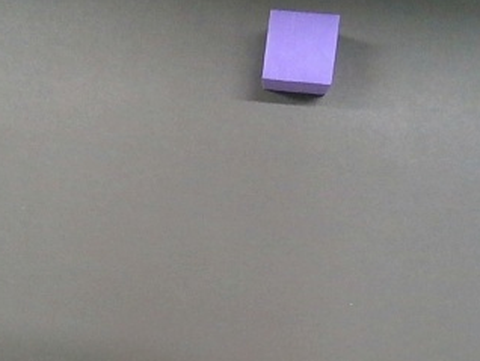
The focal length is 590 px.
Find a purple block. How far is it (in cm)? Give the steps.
Location: (304, 38)
Opposite edges: (266, 48), (334, 55)
Size in pixels = √((334 - 266)² + (55 - 48)²) = 68 px
True size ≈ 6.0 cm
Distance from the camera = focal length · true size / size in pixels = 590 · 6.0 / 68 = 52.1 cm
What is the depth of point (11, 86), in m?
0.61
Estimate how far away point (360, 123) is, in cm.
56.9
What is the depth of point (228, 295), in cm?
60.3
